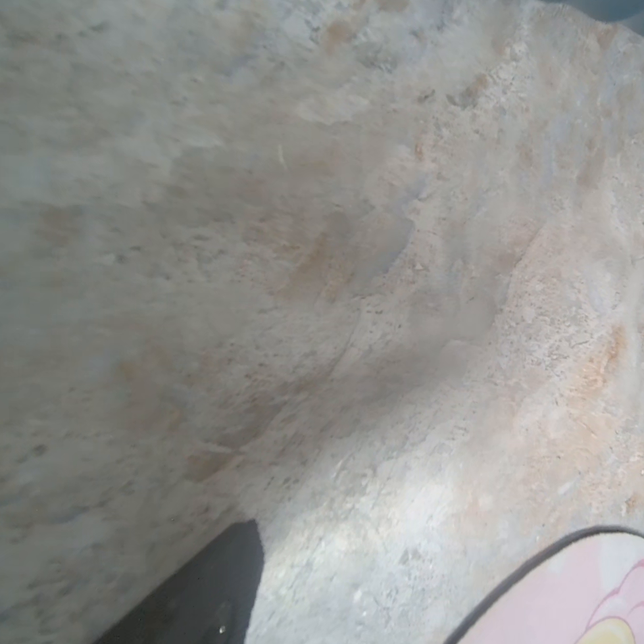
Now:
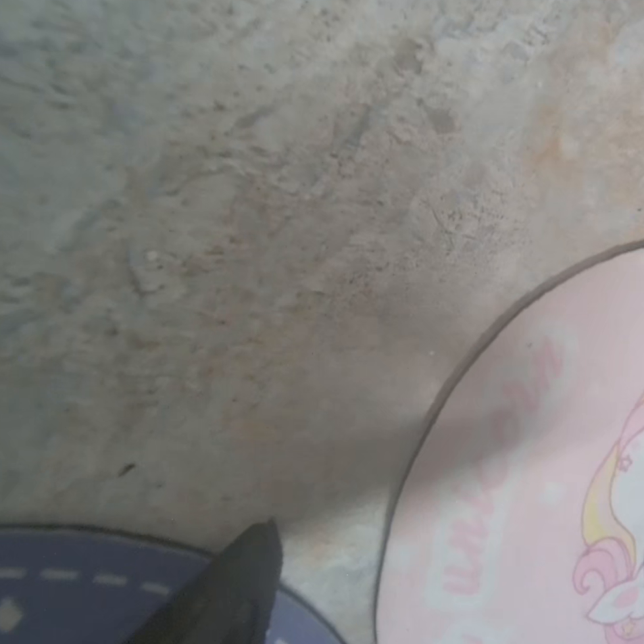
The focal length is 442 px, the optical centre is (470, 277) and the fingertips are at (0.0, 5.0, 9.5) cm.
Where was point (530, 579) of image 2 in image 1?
out of view
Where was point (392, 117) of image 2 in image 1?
[338, 539]
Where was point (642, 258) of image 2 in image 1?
[547, 567]
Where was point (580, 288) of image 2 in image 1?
[498, 612]
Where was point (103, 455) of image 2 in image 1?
out of view
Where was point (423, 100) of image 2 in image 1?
[367, 513]
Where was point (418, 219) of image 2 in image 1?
[360, 608]
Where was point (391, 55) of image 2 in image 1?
[341, 491]
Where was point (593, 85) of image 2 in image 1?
[503, 449]
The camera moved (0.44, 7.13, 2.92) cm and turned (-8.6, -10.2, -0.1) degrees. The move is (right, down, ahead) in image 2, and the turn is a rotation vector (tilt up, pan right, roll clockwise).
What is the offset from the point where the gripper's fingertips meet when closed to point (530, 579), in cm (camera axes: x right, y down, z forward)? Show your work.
Same point in image 1: out of view, so can't triangulate
Depth ~ 12.7 cm
Right of the camera ~ 1.8 cm
Down from the camera ~ 8.1 cm
From the fingertips = (right, down, depth) - fingertips = (1.8, 8.1, 12.7) - (0.0, 5.0, 9.5) = (1.8, 3.1, 3.2) cm
Is that point where the fingertips would close? no
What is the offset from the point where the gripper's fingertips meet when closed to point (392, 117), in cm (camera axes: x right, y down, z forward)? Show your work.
Same point in image 1: (338, 539)
Lens distortion: small, but non-square pixels can throw off triangulation
Depth ~ 8.8 cm
Right of the camera ~ -1.5 cm
Down from the camera ~ -3.0 cm
From the fingertips = (right, down, depth) - fingertips = (-1.5, -3.0, 8.8) - (0.0, 5.0, 9.5) = (-1.5, -8.0, -0.7) cm
Is that point where the fingertips would close? no
